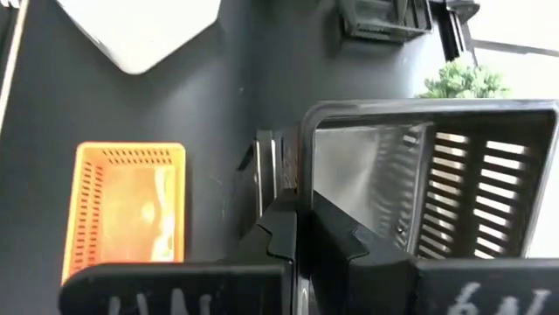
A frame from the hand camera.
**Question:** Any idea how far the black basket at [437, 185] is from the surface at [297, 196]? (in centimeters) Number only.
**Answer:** 10.1

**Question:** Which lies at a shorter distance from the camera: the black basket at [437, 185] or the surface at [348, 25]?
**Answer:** black basket at [437, 185]

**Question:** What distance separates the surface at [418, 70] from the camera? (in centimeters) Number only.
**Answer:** 53.2

